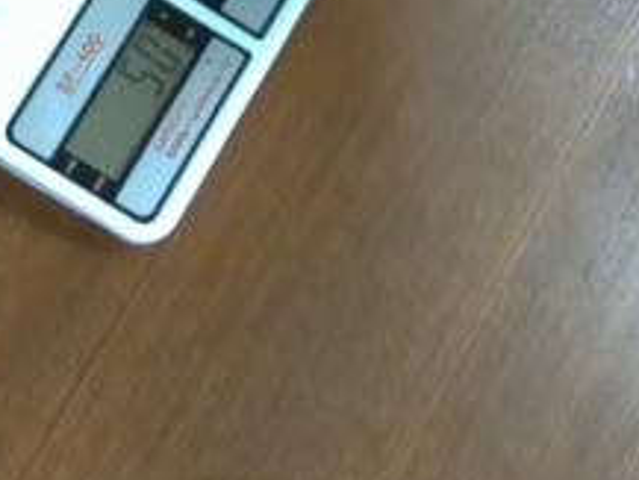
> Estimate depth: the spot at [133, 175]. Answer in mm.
304 mm
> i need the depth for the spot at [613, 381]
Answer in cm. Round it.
35 cm
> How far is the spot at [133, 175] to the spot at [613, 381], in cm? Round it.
17 cm
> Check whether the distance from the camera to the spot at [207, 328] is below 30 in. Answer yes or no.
yes
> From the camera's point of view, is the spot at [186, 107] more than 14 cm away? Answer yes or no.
yes
